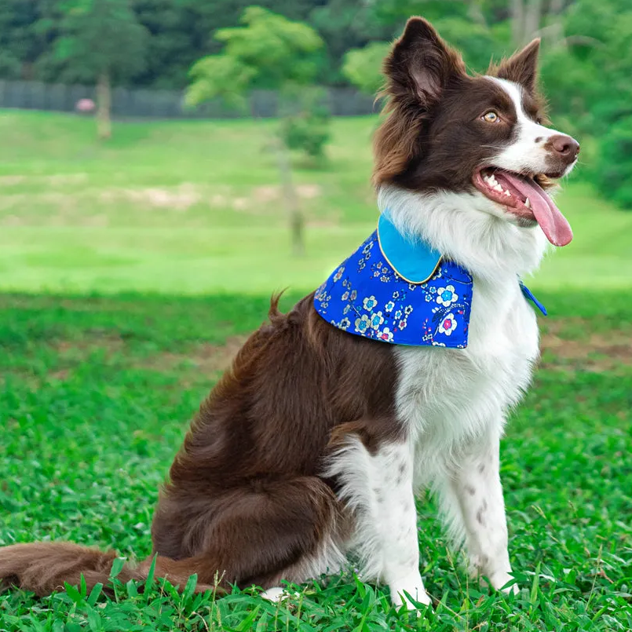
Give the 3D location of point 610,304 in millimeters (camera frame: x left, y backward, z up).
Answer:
(-4352, -12937, 174)

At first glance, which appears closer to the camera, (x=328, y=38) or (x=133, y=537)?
(x=133, y=537)

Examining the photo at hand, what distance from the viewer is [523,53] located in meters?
3.47

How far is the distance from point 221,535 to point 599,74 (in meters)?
20.3

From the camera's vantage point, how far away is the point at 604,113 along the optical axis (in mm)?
23359

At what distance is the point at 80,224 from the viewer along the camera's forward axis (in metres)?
25.4

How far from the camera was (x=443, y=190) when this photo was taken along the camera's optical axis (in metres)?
3.23

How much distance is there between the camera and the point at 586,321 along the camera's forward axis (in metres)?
11.7

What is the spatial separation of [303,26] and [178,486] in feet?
84.9

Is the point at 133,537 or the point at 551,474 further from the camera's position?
the point at 551,474

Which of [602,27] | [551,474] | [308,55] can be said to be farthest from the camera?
[308,55]

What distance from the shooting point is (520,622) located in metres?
3.16

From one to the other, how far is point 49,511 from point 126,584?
5.70 ft

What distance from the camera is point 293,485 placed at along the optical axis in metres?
3.28

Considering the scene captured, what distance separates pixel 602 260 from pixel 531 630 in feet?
65.2

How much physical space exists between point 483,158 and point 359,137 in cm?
3111

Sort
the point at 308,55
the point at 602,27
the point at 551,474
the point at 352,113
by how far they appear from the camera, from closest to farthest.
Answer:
the point at 551,474 → the point at 602,27 → the point at 308,55 → the point at 352,113

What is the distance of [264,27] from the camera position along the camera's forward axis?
25875 millimetres

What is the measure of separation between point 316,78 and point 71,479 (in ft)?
90.6

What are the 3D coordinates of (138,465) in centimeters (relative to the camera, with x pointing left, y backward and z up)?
(116, -571, -98)

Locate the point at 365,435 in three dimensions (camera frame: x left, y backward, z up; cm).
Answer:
(-18, -321, -44)

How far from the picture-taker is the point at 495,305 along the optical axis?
10.8 feet
